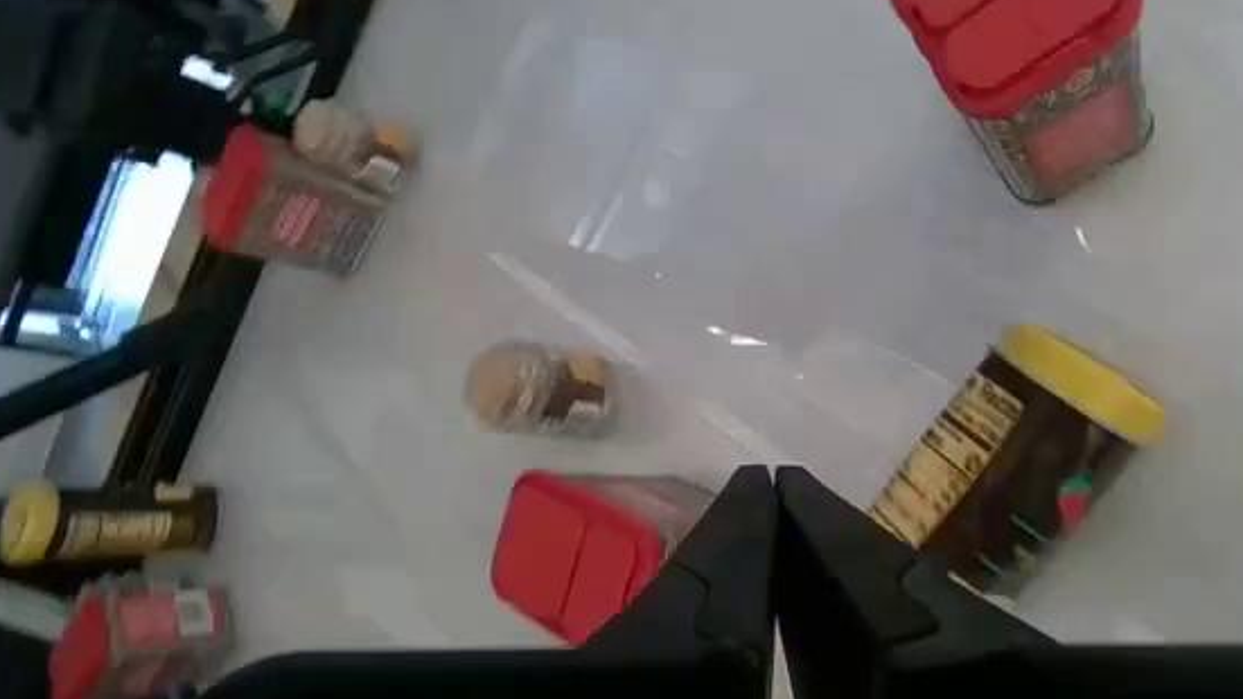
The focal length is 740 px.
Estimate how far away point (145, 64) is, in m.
0.45
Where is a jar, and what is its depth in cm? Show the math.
Position in the image: (1007, 470)
Edge pixels: (946, 405), (1083, 515)
Apparent span = sqrt((1083 - 946)**2 + (515 - 405)**2) = 176 px
True span ~ 4.9 cm
Depth = focal length * true span / apparent span = 740 * 4.9 / 176 = 20.6 cm
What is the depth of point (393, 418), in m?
0.45
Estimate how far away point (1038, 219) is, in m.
0.25
